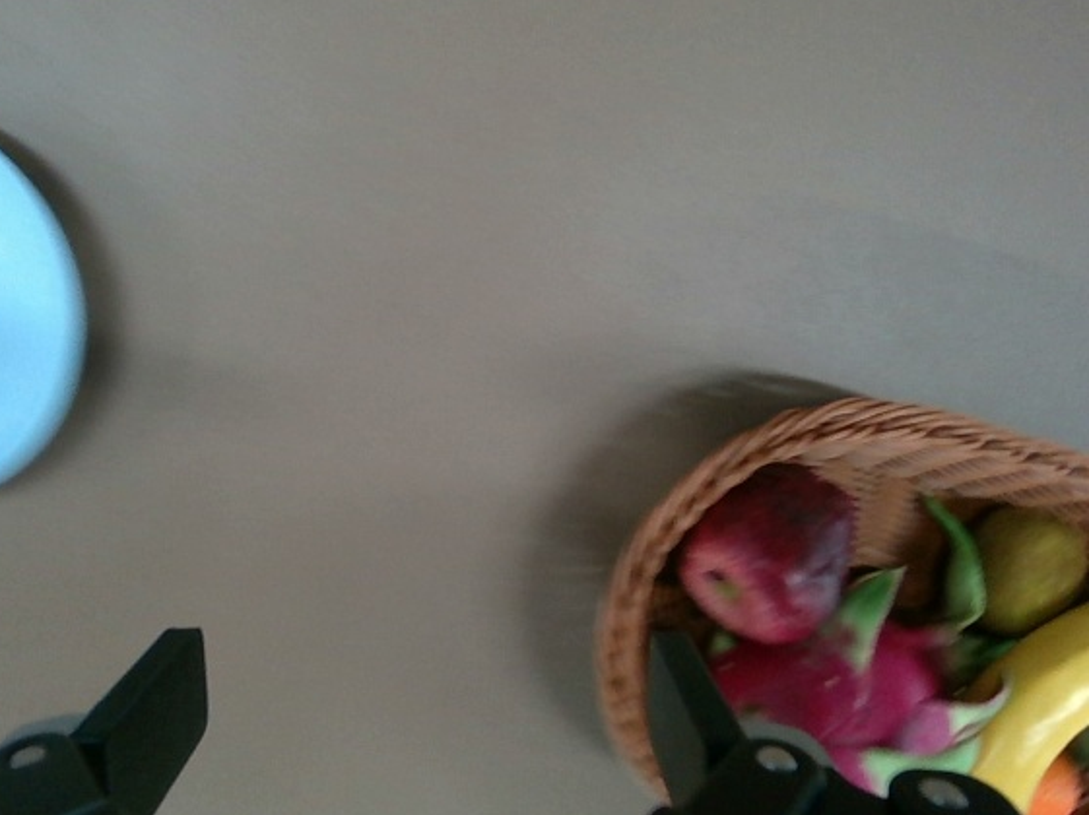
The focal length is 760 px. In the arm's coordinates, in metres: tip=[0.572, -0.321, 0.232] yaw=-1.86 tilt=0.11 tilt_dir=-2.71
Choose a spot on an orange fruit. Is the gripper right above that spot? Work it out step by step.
Orange fruit: pixel (1055, 800)
Going straight down, the gripper lands at: (420, 433)
Gap right in the image ~ 0.315 m
Gap up in the image ~ -0.190 m
Image right, in the arm's axes = (cos(yaw), sin(yaw)) = (cos(-1.86), sin(-1.86)) = (-0.285, -0.958)
Image up, in the arm's axes = (-sin(yaw), cos(yaw)) = (0.958, -0.285)
Move = gap right * image right + gap up * image up = 0.315 * (-0.285, -0.958) + (-0.190) * (0.958, -0.285) = (-0.272, -0.248) m
New position = tip + move = (0.572, -0.321) + (-0.272, -0.248) = (0.300, -0.569) m
Distance to move = sqrt((-0.272)**2 + (-0.248)**2) = 0.368 m
Lined up (within 0.02 m)? 0.368 >= 0.02, so no
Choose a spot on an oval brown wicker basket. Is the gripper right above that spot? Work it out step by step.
Oval brown wicker basket: pixel (818, 437)
Going straight down, the gripper lands at: (420, 433)
Gap right in the image ~ 0.181 m
Gap up in the image ~ 0.006 m
Image right, in the arm's axes = (cos(yaw), sin(yaw)) = (cos(-1.86), sin(-1.86)) = (-0.285, -0.958)
Image up, in the arm's axes = (-sin(yaw), cos(yaw)) = (0.958, -0.285)
Move = gap right * image right + gap up * image up = 0.181 * (-0.285, -0.958) + 0.006 * (0.958, -0.285) = (-0.046, -0.175) m
New position = tip + move = (0.572, -0.321) + (-0.046, -0.175) = (0.526, -0.496) m
Distance to move = sqrt((-0.046)**2 + (-0.175)**2) = 0.181 m
Lined up (within 0.02 m)? 0.181 >= 0.02, so no
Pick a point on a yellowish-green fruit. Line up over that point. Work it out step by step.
Yellowish-green fruit: pixel (1031, 567)
Going straight down, the gripper lands at: (420, 433)
Gap right in the image ~ 0.305 m
Gap up in the image ~ -0.070 m
Image right, in the arm's axes = (cos(yaw), sin(yaw)) = (cos(-1.86), sin(-1.86)) = (-0.285, -0.958)
Image up, in the arm's axes = (-sin(yaw), cos(yaw)) = (0.958, -0.285)
Move = gap right * image right + gap up * image up = 0.305 * (-0.285, -0.958) + (-0.070) * (0.958, -0.285) = (-0.154, -0.272) m
New position = tip + move = (0.572, -0.321) + (-0.154, -0.272) = (0.418, -0.593) m
Distance to move = sqrt((-0.154)**2 + (-0.272)**2) = 0.313 m
Lined up before moving (within 0.02 m)? 0.313 >= 0.02, so no
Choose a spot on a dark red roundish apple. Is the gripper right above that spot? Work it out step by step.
Dark red roundish apple: pixel (763, 554)
Going straight down, the gripper lands at: (420, 433)
Gap right in the image ~ 0.149 m
Gap up in the image ~ -0.042 m
Image right, in the arm's axes = (cos(yaw), sin(yaw)) = (cos(-1.86), sin(-1.86)) = (-0.285, -0.958)
Image up, in the arm's axes = (-sin(yaw), cos(yaw)) = (0.958, -0.285)
Move = gap right * image right + gap up * image up = 0.149 * (-0.285, -0.958) + (-0.042) * (0.958, -0.285) = (-0.083, -0.131) m
New position = tip + move = (0.572, -0.321) + (-0.083, -0.131) = (0.489, -0.452) m
Distance to move = sqrt((-0.083)**2 + (-0.131)**2) = 0.155 m
Lined up (within 0.02 m)? 0.155 >= 0.02, so no
